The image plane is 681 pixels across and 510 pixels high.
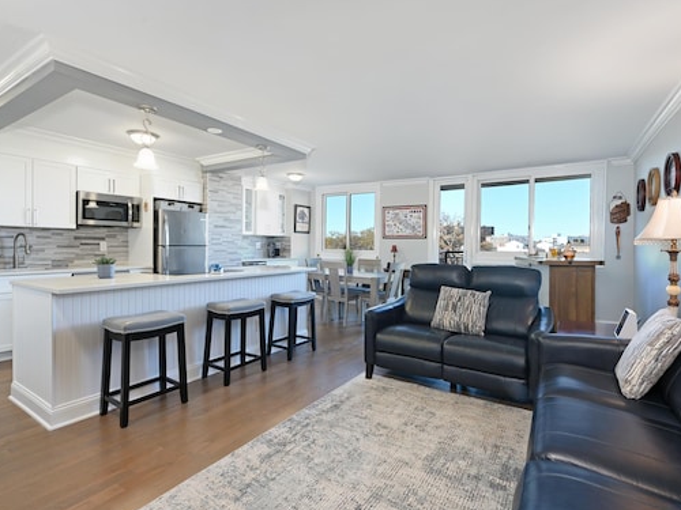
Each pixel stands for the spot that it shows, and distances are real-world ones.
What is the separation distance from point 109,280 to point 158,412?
3.46ft

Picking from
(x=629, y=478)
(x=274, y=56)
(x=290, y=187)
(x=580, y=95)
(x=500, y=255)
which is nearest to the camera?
(x=629, y=478)

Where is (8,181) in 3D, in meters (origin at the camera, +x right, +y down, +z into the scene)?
(-3.54, -0.79, 4.04)

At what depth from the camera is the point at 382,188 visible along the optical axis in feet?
23.8

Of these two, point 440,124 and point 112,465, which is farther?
point 440,124

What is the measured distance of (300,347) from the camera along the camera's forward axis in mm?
4443

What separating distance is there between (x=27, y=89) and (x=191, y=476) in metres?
2.77

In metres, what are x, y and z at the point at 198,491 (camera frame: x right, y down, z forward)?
(-0.68, 1.14, 1.88)

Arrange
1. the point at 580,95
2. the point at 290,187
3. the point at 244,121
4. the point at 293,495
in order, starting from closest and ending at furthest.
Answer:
the point at 293,495 < the point at 580,95 < the point at 244,121 < the point at 290,187

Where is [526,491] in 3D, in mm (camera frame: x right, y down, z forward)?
(586, 745, 1234)

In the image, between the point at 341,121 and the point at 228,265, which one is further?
the point at 228,265

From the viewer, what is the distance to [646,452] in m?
1.42

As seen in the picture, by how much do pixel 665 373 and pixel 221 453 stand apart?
239 centimetres

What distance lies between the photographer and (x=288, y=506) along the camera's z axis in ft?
5.86

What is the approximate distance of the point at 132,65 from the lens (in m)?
2.52

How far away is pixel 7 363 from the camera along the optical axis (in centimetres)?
375

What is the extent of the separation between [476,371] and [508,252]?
3.66 meters

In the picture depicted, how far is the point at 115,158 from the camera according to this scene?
4.89m

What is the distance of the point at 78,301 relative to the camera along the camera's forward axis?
8.61 ft

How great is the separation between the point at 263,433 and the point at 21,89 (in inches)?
115

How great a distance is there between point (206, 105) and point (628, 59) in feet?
10.2

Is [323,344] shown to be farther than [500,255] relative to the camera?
No

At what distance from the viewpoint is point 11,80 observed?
267cm
